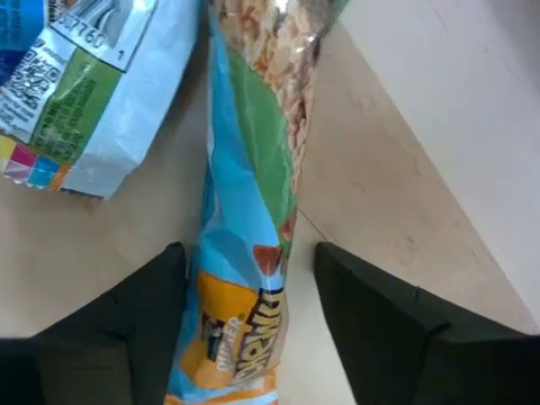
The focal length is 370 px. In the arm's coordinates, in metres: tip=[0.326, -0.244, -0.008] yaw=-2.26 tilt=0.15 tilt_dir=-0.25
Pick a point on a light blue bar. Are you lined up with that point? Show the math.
Light blue bar: pixel (249, 203)
Going straight down, the gripper lands at: (259, 262)
Gap right in the picture ≈ -0.003 m
Gap up in the picture ≈ 0.024 m
Picture right, in the arm's axes = (cos(yaw), sin(yaw)) = (cos(-2.26), sin(-2.26)) = (-0.636, -0.772)
Picture up, in the arm's axes = (-sin(yaw), cos(yaw)) = (0.772, -0.636)
Move = gap right · picture right + gap up · picture up = -0.003 · (-0.636, -0.772) + 0.024 · (0.772, -0.636) = (0.020, -0.013) m
New position = tip + move = (0.326, -0.244) + (0.020, -0.013) = (0.346, -0.257) m
Distance to move = √(0.020² + (-0.013)²) = 0.024 m
Lined up (within 0.02 m)? 0.024 ≥ 0.02, so no
